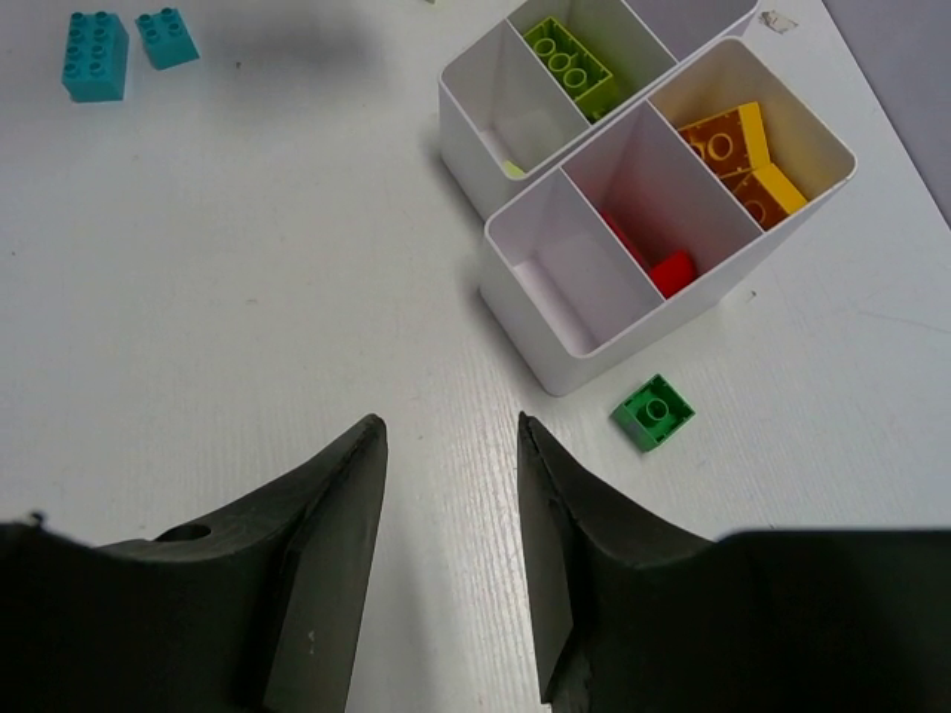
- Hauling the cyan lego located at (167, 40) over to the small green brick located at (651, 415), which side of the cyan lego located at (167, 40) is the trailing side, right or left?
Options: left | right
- left
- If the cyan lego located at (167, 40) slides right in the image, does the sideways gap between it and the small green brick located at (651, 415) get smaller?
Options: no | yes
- yes
